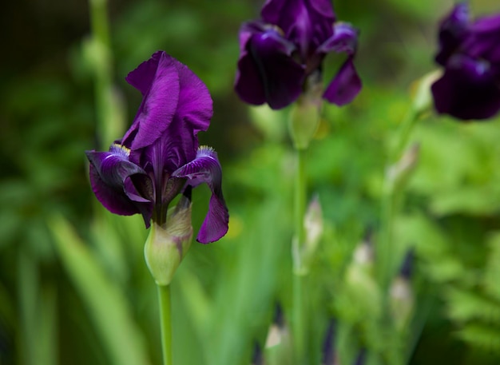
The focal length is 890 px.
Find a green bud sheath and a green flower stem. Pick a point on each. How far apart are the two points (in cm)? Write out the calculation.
Green bud sheath: pixel (168, 243), depth ≈ 53.7 cm
Green flower stem: pixel (299, 259), depth ≈ 68.1 cm
Gap in the image plane ≈ 8.9 cm
Depth gap = 68.1 − 53.7 = 14.4 cm
Straight-line distance = √(gap in the image plane² + depth gap²) = √(8.9² + 14.4²) = 16.9 cm
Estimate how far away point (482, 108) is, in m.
0.698
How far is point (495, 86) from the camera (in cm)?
69.3
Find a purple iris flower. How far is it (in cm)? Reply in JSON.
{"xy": [163, 150], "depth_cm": 52.7}
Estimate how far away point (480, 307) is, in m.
0.897
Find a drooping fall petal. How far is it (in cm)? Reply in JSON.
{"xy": [214, 182], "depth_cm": 51.1}
